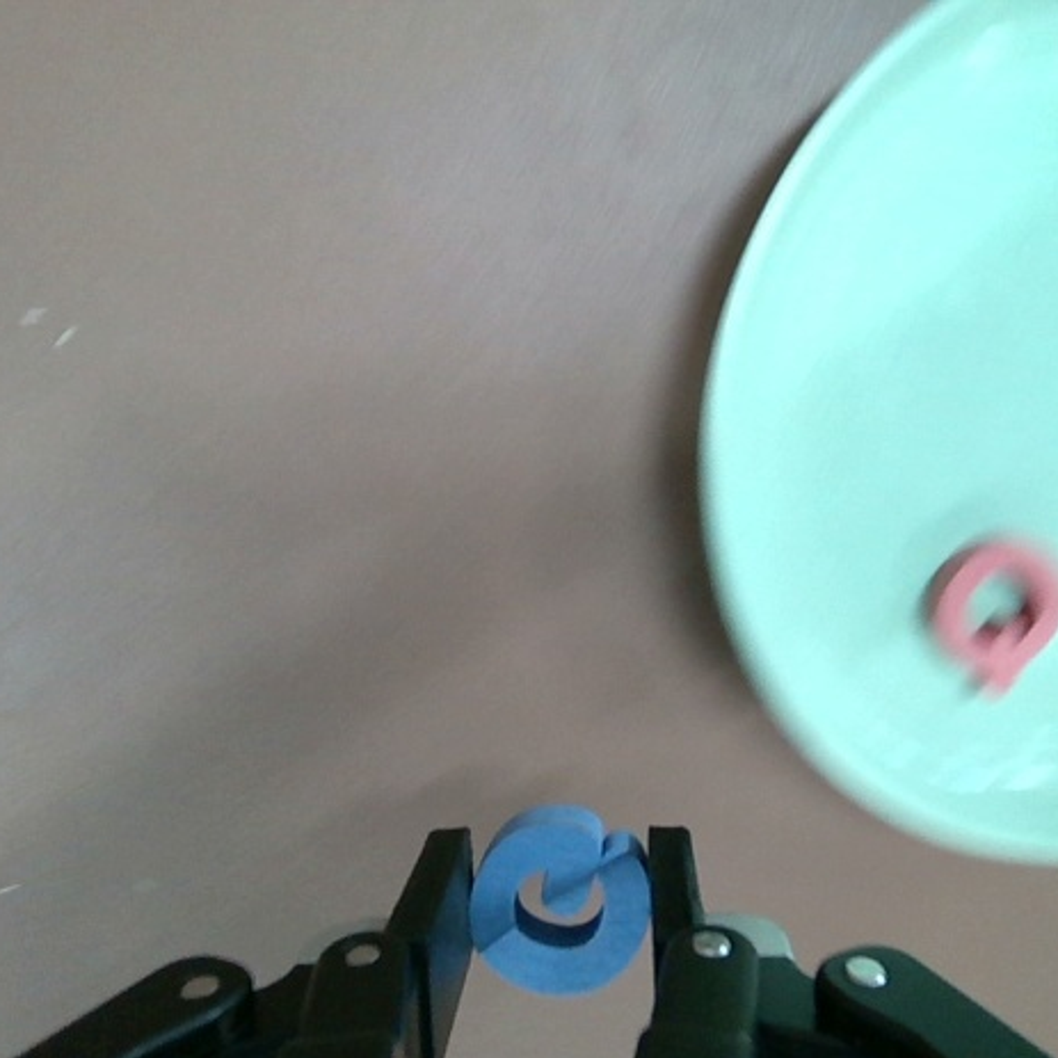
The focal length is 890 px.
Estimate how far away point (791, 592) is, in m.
0.20
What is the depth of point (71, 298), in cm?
17.8
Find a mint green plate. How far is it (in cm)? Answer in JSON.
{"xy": [1034, 298], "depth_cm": 20.0}
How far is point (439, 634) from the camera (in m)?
0.20
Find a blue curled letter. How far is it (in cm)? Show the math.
Position in the image: (547, 958)
Edge pixels: (559, 807), (559, 995)
Span in the image = 995 - 807 = 188 px
Physical span ~ 3.2 cm
Distance from the camera = focal length * physical span / span in the image = 890 * 3.2 / 188 = 15.1 cm
